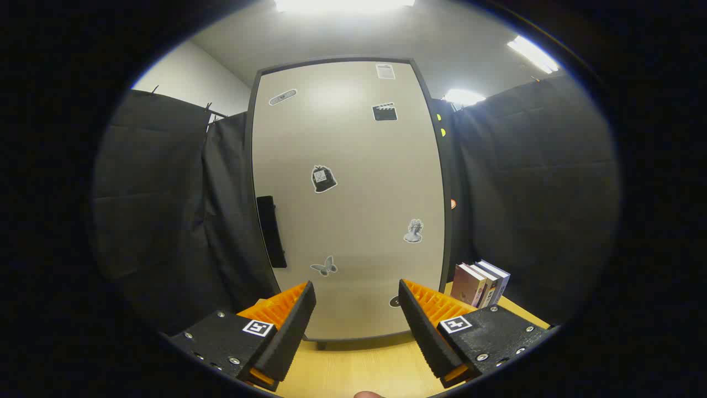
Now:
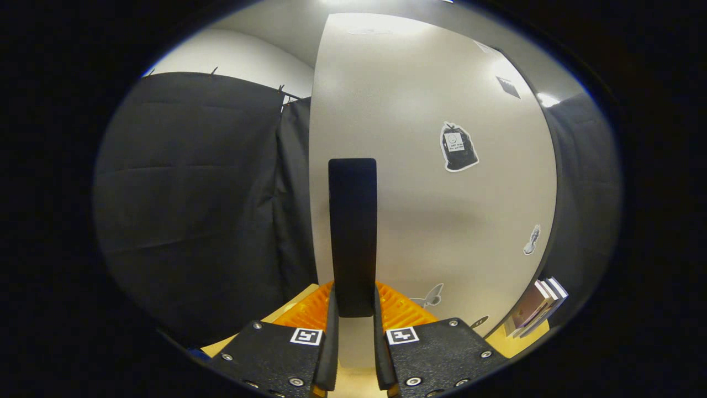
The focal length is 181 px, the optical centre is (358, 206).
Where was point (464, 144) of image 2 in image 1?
[326, 176]
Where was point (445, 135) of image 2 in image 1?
[314, 173]
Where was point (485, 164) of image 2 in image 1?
[339, 186]
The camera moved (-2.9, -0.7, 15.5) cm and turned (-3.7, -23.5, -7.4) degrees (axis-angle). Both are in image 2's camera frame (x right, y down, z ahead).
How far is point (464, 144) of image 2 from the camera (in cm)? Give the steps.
Same point in image 1: (326, 176)
Lens distortion: too large to triangulate
Depth by eye: about 15.1 cm
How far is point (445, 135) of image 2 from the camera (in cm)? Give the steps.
Same point in image 1: (314, 173)
Lens distortion: too large to triangulate
Depth by eye: about 15.4 cm
